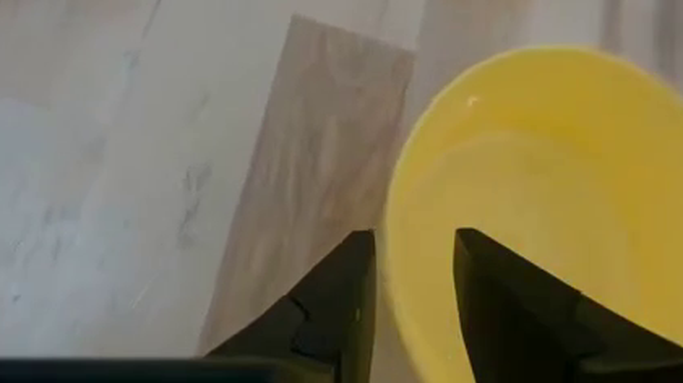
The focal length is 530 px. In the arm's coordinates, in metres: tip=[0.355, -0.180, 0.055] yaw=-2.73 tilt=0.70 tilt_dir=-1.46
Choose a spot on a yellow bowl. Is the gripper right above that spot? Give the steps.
Yellow bowl: at (565, 158)
Going straight down, the gripper lands at: (356, 284)
Gap right in the image ≈ 0.078 m
Gap up in the image ≈ 0.047 m
Image right, in the arm's axes = (cos(yaw), sin(yaw)) = (cos(-2.73), sin(-2.73)) = (-0.916, -0.400)
Image up, in the arm's axes = (-sin(yaw), cos(yaw)) = (0.400, -0.916)
Move = gap right × image right + gap up × image up = 0.078 × (-0.916, -0.400) + 0.047 × (0.400, -0.916) = (-0.053, -0.074) m
Goal = tip + move = (0.355, -0.180) + (-0.053, -0.074) = (0.302, -0.254) m
Distance to move = √((-0.053)² + (-0.074)²) = 0.091 m
Lined up (within 0.02 m)? 0.091 ≥ 0.02, so no
